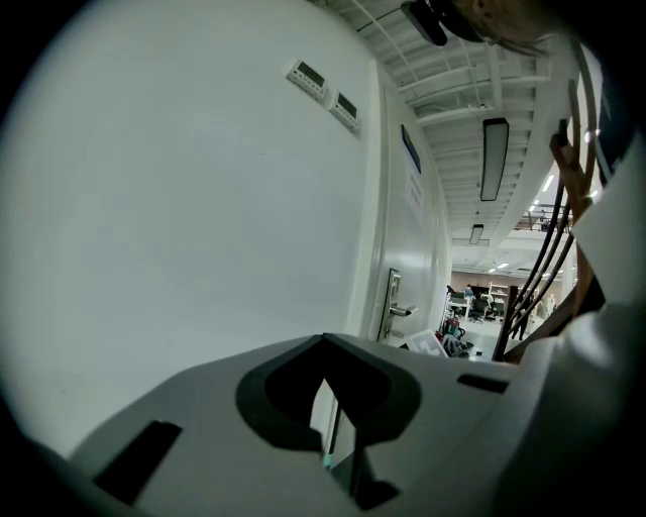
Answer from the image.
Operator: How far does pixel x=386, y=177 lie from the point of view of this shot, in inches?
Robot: It's roughly 15.4 in from the lens.
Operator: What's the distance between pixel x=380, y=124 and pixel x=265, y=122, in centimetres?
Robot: Somewhere around 33.7 cm.
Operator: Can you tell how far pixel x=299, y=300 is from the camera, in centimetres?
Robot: Maybe 22.5 cm.
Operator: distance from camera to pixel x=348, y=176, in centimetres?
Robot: Around 28.5 cm.
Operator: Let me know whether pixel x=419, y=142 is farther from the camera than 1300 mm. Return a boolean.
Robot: False
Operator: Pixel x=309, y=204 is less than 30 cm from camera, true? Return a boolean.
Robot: True
